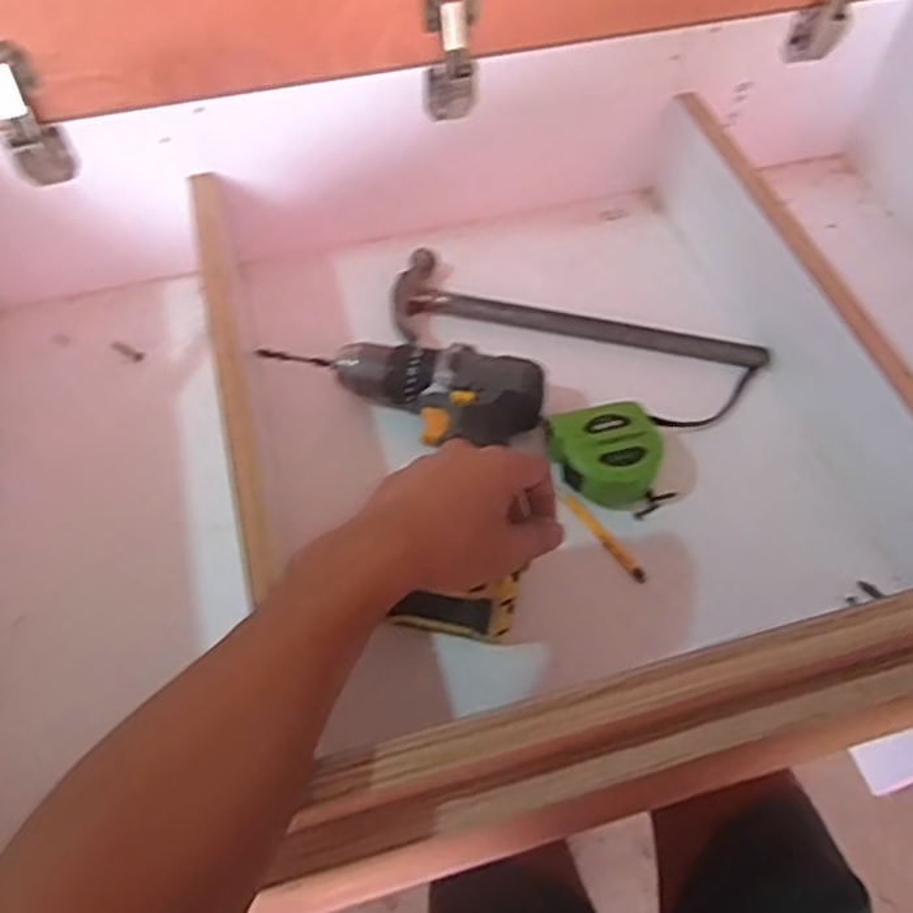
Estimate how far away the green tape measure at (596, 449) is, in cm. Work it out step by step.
Edge pixels: (547, 453), (664, 453)
Real size across the view ≈ 8.6 cm
Size in pixels = 664 - 547 = 117 px
Focal length ≈ 800 px
Depth = focal length × real size / size in pixels = 800 × 8.6 / 117 = 58.8 cm
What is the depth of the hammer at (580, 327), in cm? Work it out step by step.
Edge pixels: (408, 265), (761, 368)
Real size across the view ≈ 31.8 cm
Size in pixels = √((761 - 408)² + (368 - 265)²) = 368 px
Depth = focal length × real size / size in pixels = 800 × 31.8 / 368 = 69.1 cm
